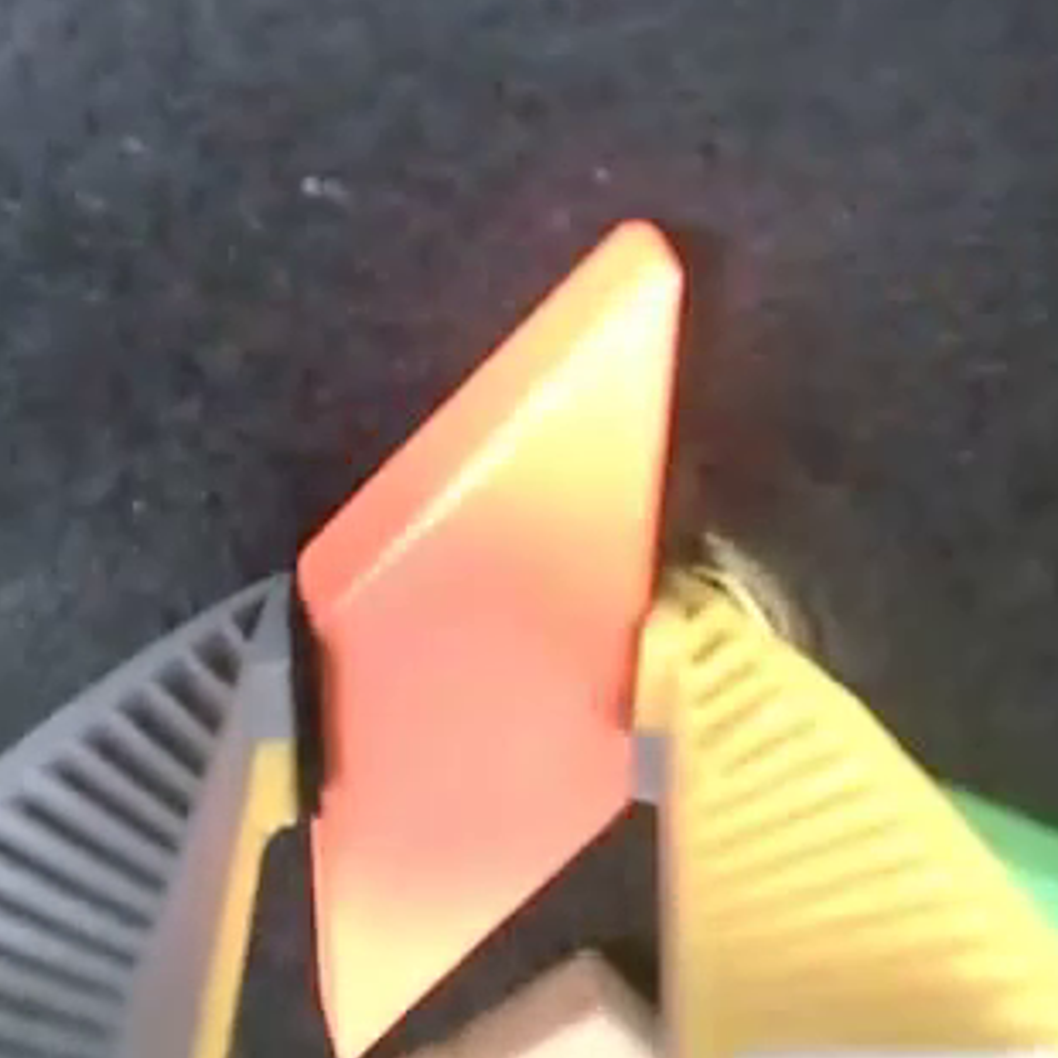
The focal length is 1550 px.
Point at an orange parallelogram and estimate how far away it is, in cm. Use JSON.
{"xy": [479, 581], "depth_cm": 10.9}
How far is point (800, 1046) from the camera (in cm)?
8.0
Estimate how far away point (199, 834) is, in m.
0.096
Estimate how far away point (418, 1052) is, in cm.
14.5
